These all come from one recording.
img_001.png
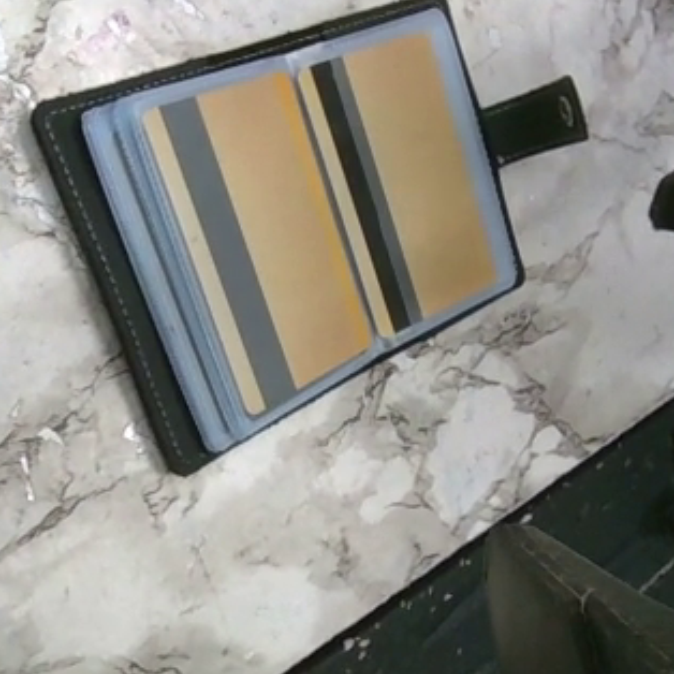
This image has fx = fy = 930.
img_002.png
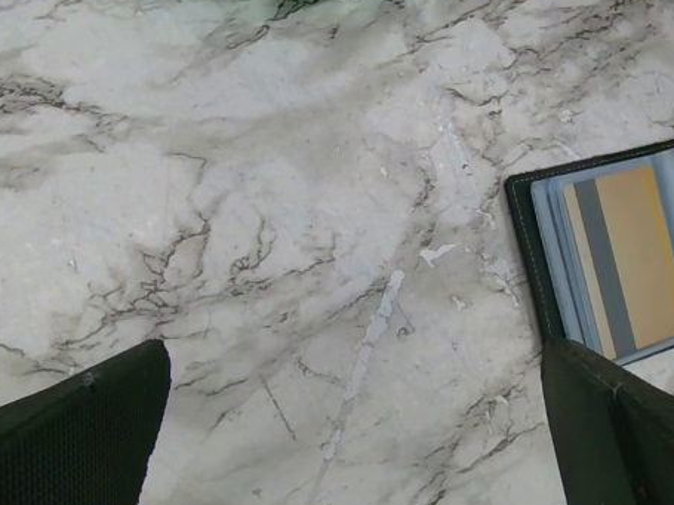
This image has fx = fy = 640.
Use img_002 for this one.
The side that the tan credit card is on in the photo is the right.
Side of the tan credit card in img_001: left.
